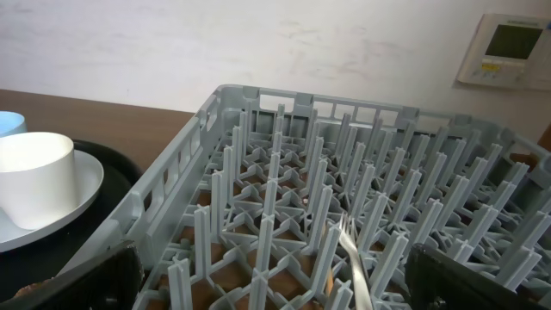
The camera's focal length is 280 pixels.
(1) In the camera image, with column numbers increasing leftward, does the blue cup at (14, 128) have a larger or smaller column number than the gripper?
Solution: larger
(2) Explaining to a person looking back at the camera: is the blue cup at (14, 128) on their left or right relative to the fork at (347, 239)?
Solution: right
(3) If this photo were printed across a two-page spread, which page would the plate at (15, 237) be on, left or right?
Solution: left
